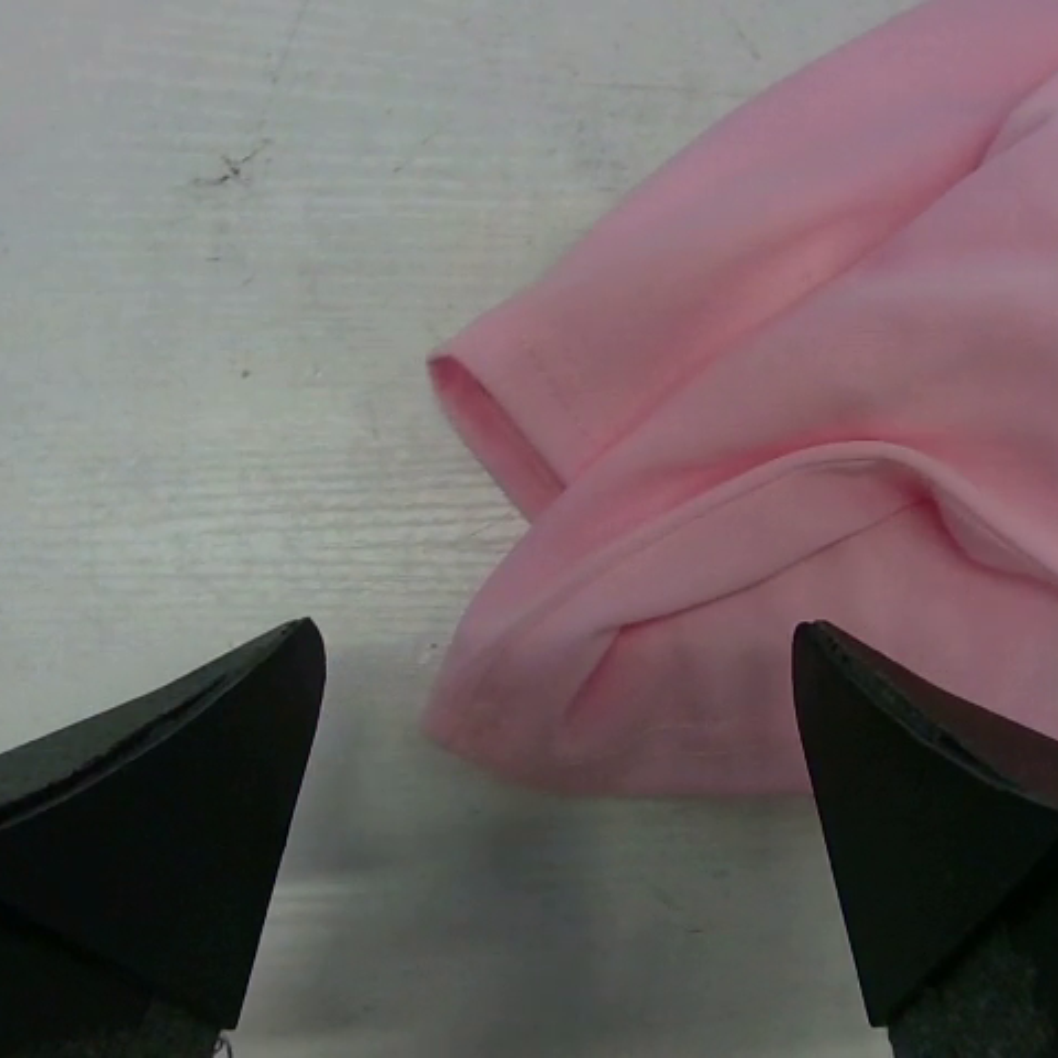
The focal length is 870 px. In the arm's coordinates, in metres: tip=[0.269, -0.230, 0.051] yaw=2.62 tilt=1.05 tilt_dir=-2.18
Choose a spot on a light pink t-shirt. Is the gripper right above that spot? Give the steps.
Light pink t-shirt: pixel (946, 331)
Where the gripper would land: (545, 644)
Gap right in the image ~ 0.072 m
Gap up in the image ~ 0.060 m
Image right, in the arm's axes = (cos(yaw), sin(yaw)) = (cos(2.62), sin(2.62)) = (-0.867, 0.498)
Image up, in the arm's axes = (-sin(yaw), cos(yaw)) = (-0.498, -0.867)
Move = gap right * image right + gap up * image up = 0.072 * (-0.867, 0.498) + 0.060 * (-0.498, -0.867) = (-0.092, -0.016) m
Goal = tip + move = (0.269, -0.230) + (-0.092, -0.016) = (0.177, -0.246) m
Length of the move = sqrt((-0.092)**2 + (-0.016)**2) = 0.093 m
Lined up (within 0.02 m)? 0.093 >= 0.02, so no
